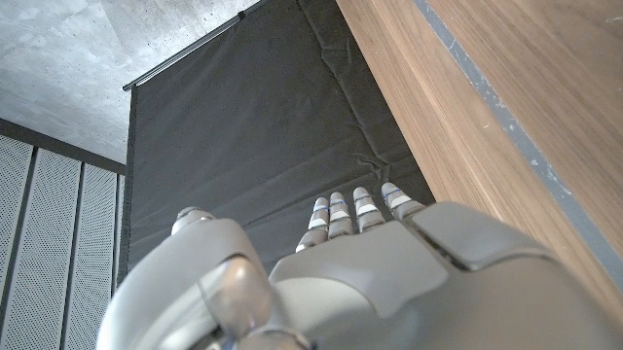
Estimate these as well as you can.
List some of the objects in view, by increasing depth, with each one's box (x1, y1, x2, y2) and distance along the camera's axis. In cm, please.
black fabric curtain: [121, 0, 434, 270]; 64.7 cm
gray perforated panel: [65, 164, 117, 349]; 106.8 cm

